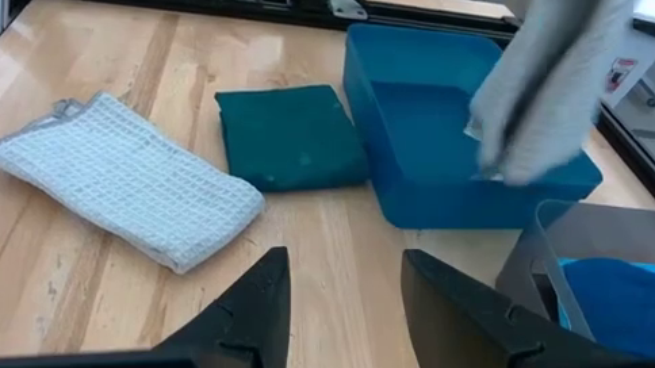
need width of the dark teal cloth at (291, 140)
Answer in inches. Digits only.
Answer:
5
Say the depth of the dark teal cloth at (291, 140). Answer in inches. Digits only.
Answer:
16
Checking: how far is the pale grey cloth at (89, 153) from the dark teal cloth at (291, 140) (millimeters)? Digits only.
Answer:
172
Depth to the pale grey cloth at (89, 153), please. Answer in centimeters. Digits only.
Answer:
36
